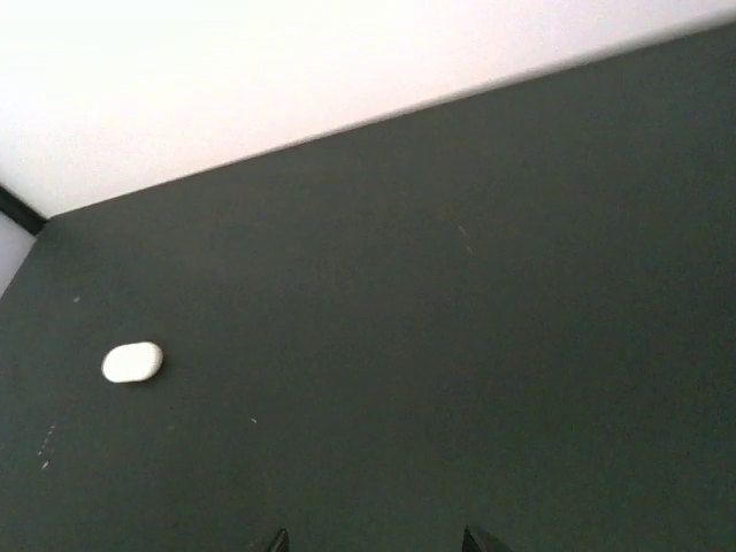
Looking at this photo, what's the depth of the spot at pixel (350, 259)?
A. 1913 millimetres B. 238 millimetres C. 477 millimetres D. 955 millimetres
C.
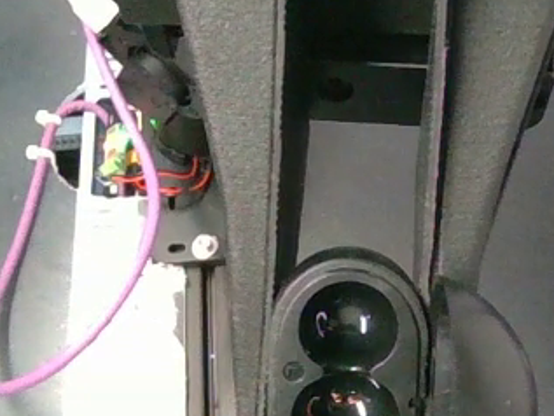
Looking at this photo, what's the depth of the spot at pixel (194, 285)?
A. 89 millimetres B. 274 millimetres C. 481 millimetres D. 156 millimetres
C.
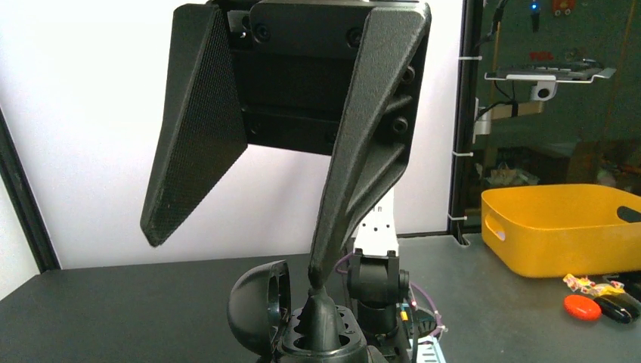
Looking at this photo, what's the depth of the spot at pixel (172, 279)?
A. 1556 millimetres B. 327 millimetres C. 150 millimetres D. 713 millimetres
D.
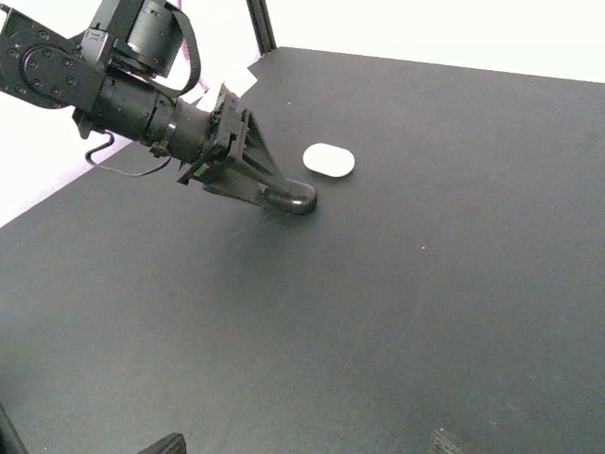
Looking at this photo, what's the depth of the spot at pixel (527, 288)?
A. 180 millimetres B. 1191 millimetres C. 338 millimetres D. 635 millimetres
C.
